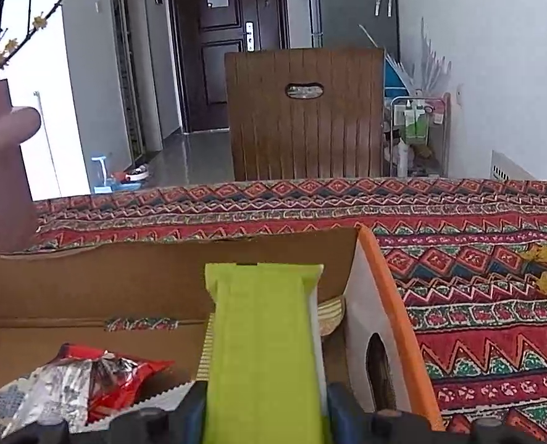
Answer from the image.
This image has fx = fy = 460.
Question: Which lies at the greater depth: the lime-green packet at (263, 357) or the red packet at (120, 375)?
Answer: The red packet.

Question: Which lies at the greater depth: the spot at (197, 311) or the spot at (370, 205)?
Answer: The spot at (370, 205).

Question: Which lies at the greater depth: the spot at (184, 272) or the spot at (151, 127)?
Answer: The spot at (151, 127).

Question: Which lies at the greater depth: the spot at (290, 415) or the spot at (367, 21)?
Answer: The spot at (367, 21).

